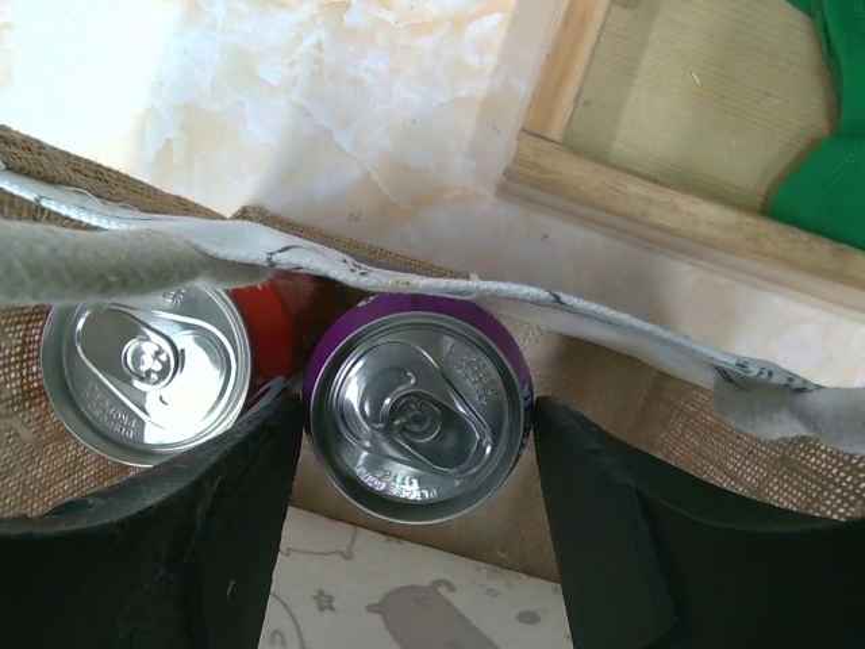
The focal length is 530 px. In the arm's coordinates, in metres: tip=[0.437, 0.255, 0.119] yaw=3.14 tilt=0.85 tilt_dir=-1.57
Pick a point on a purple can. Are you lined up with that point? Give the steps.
Purple can: at (416, 413)
Spot straight below the gripper: (419, 400)
Gap right in the picture ≈ 0.000 m
Gap up in the picture ≈ 0.000 m
Picture right, in the arm's axes = (cos(yaw), sin(yaw)) = (cos(3.14), sin(3.14)) = (-1.000, 0.002)
Picture up, in the arm's axes = (-sin(yaw), cos(yaw)) = (-0.002, -1.000)
Move = gap right · picture right + gap up · picture up = 0.000 · (-1.000, 0.002) + 0.000 · (-0.002, -1.000) = (0.000, 0.000) m
Target = tip + move = (0.437, 0.255) + (0.000, 0.000) = (0.437, 0.255) m
Length of the move = √(0.000² + 0.000²) = 0.000 m
Lined up (within 0.02 m)? 0.000 < 0.02, so yes
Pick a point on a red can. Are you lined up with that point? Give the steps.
Red can: at (146, 363)
Spot straight below the gripper: (419, 400)
Gap right in the picture ≈ -0.068 m
Gap up in the picture ≈ 0.012 m
Picture right, in the arm's axes = (cos(yaw), sin(yaw)) = (cos(3.14), sin(3.14)) = (-1.000, 0.002)
Picture up, in the arm's axes = (-sin(yaw), cos(yaw)) = (-0.002, -1.000)
Move = gap right · picture right + gap up · picture up = -0.068 · (-1.000, 0.002) + 0.012 · (-0.002, -1.000) = (0.068, -0.012) m
Target = tip + move = (0.437, 0.255) + (0.068, -0.012) = (0.505, 0.243) m
Length of the move = √(0.068² + (-0.012)²) = 0.069 m
Lined up (within 0.02 m)? 0.069 ≥ 0.02, so no
